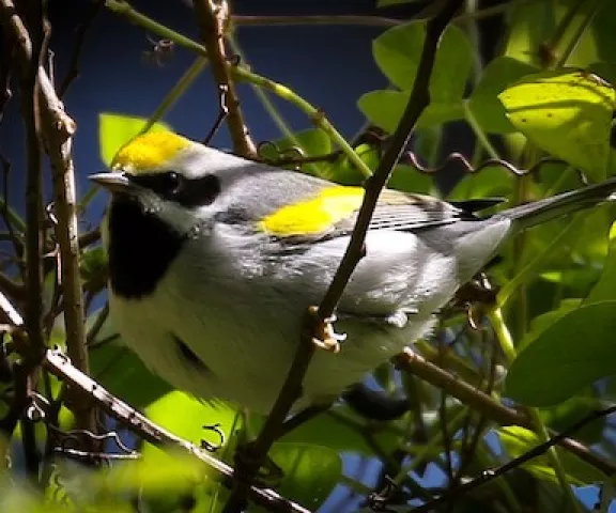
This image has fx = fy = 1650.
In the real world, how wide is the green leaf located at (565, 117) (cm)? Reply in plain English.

2.0 cm or so.

